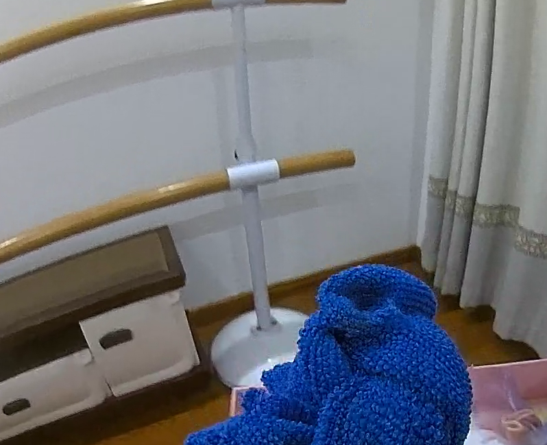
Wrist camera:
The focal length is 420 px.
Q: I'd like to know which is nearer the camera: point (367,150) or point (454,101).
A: Point (454,101).
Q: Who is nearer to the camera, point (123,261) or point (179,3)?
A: Point (179,3).
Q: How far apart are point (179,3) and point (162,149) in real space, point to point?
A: 1.6 ft.
